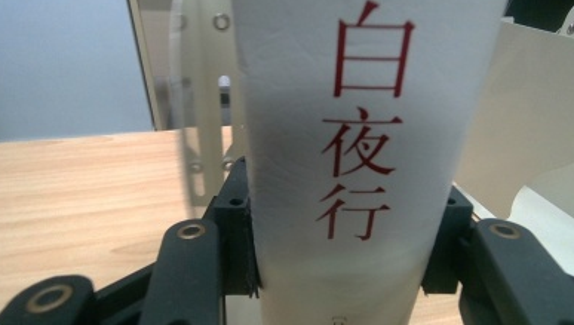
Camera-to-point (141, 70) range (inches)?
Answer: 49.5 in.
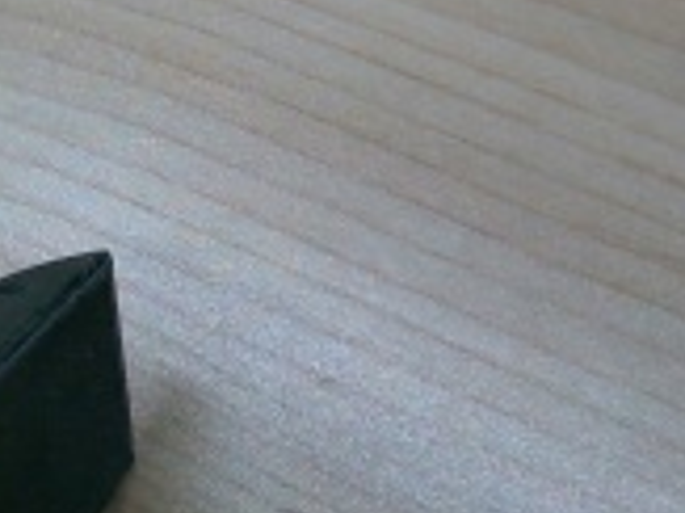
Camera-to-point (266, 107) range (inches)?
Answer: 4.9 in.
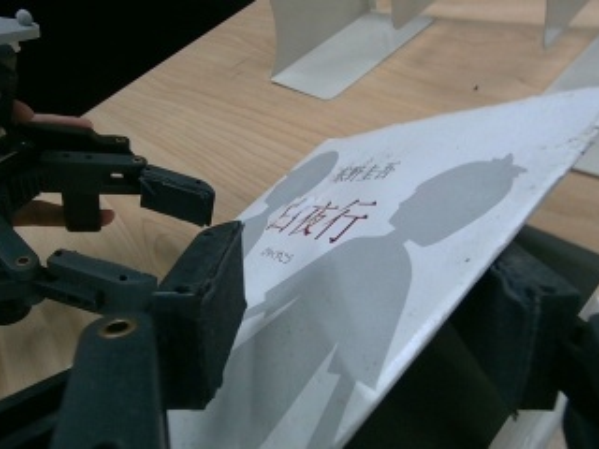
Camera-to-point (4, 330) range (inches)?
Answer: 10.8 in.
